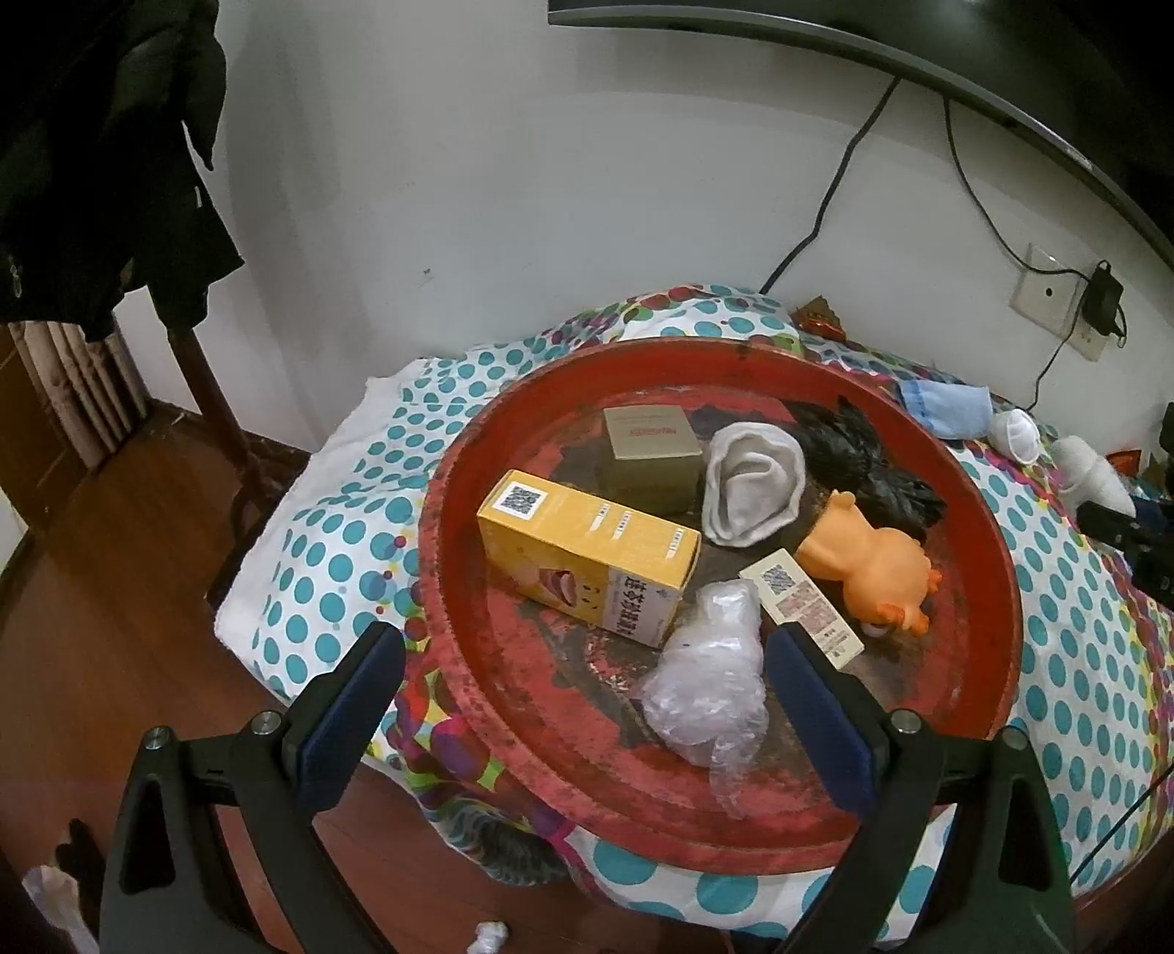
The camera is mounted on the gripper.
Judging from the image, the yellow box located at column 588, row 562 is about 8.4 cm long.
In this image, the depth of the grey sock is roughly 20.7 cm.
Measured from the camera, the closer of the olive box located at column 650, row 459 and the tray is the tray.
Of the two, the orange toy and the plastic bag, the farther is the orange toy.
